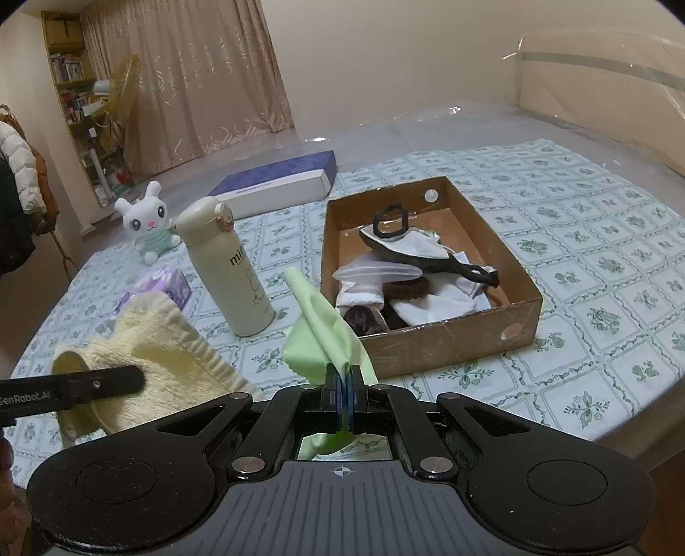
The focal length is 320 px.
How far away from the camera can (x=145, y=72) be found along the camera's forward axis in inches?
61.23

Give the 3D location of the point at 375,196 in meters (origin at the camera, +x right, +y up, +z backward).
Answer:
(0.058, 0.171, -0.529)

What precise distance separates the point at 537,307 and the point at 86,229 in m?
2.168

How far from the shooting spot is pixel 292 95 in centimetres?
126.9

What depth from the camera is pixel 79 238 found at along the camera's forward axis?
4.866 ft

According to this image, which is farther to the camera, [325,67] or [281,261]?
[325,67]

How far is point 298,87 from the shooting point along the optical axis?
4.093 ft

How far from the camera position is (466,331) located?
27.2 cm

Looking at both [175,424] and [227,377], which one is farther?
[227,377]

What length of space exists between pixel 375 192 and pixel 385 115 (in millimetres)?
1097

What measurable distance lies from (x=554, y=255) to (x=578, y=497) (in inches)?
17.96

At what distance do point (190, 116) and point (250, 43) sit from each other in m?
0.674

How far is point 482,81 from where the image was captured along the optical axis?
1.252 meters

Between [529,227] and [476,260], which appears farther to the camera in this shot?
[529,227]

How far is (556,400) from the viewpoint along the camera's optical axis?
0.776 ft

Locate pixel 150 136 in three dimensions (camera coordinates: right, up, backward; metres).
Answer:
(-1.423, 1.192, -1.855)

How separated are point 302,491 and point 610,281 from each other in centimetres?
47.3

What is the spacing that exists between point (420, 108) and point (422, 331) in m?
1.468

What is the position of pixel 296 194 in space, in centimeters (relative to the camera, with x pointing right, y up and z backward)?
(-10.2, 23.2, -70.2)

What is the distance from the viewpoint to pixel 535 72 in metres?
1.078

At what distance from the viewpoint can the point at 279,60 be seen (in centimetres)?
115.7

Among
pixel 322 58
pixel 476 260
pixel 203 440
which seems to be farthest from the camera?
pixel 322 58

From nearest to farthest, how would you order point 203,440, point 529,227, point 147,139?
point 203,440 → point 529,227 → point 147,139
